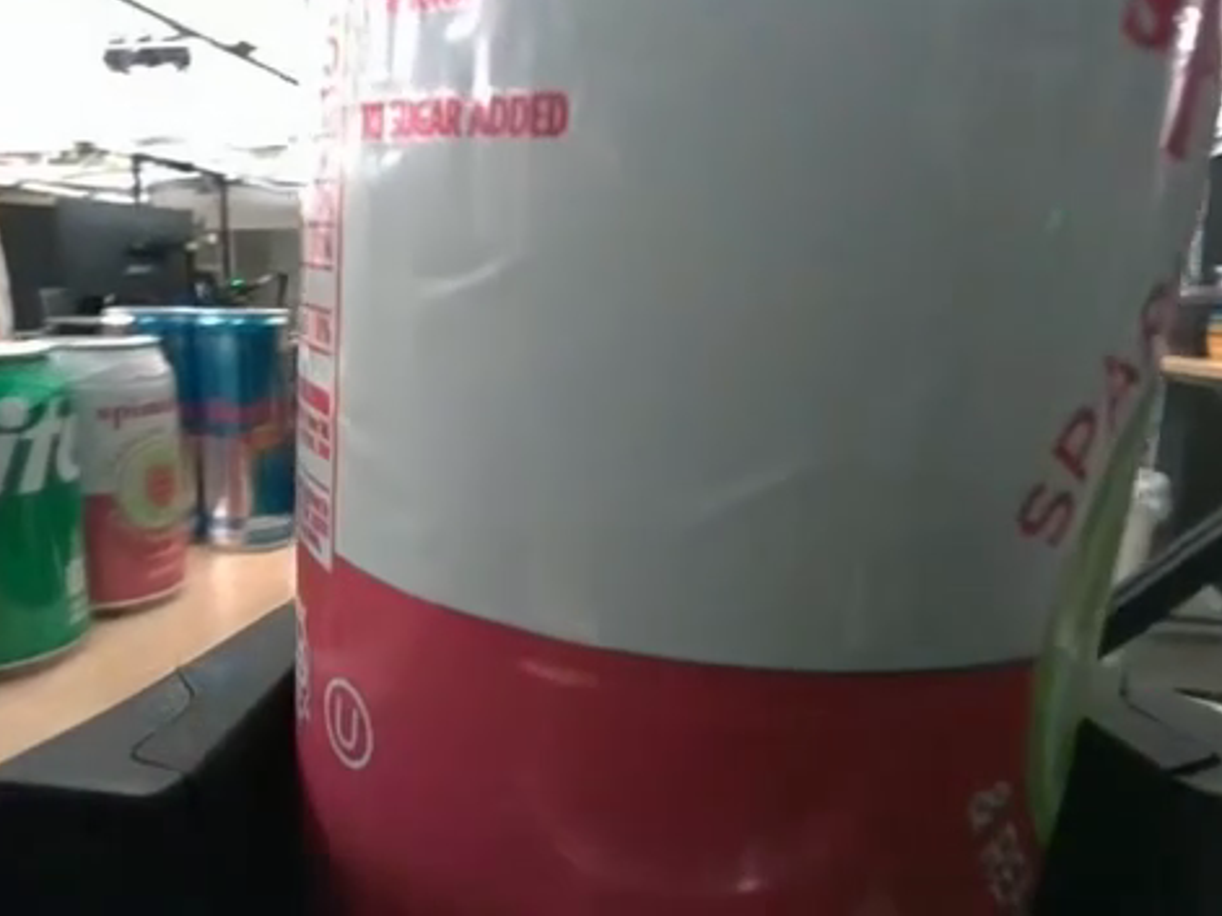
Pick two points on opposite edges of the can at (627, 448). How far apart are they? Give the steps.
True size ≈ 6.1 cm
Opposite edges: (297, 448), (1145, 448)
Size in the image = 1145 - 297 = 848 px
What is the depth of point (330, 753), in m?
0.066
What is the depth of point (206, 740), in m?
0.063
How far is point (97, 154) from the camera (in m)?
4.454
